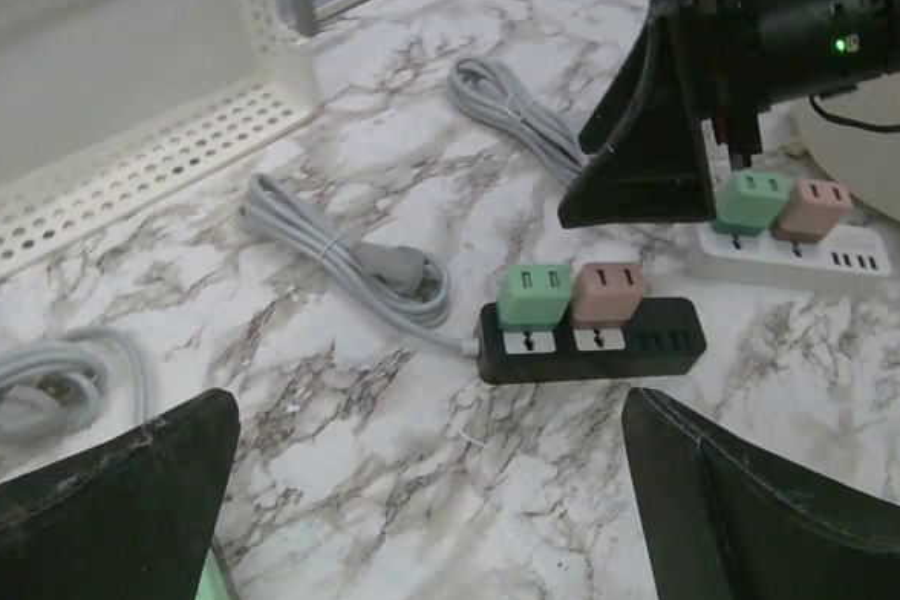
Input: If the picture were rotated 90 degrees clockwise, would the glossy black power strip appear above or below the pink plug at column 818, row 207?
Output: Above
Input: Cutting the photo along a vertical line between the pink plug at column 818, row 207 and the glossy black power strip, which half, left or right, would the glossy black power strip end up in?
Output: Left
